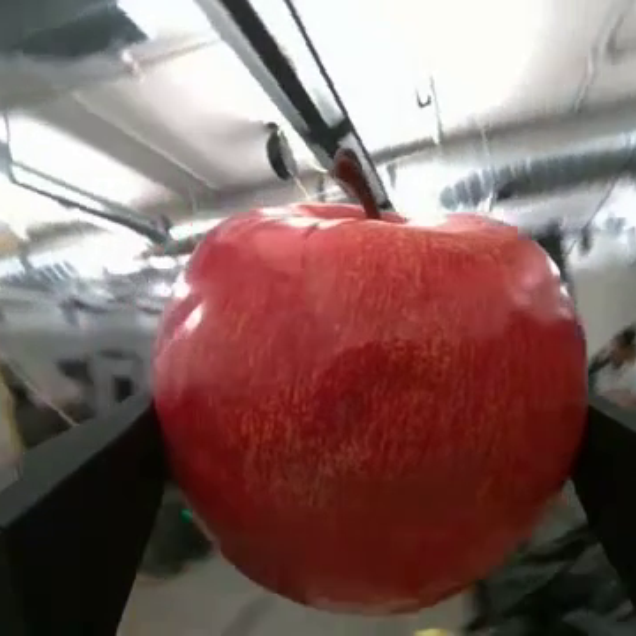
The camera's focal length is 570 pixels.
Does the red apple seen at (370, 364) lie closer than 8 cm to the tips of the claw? Yep.
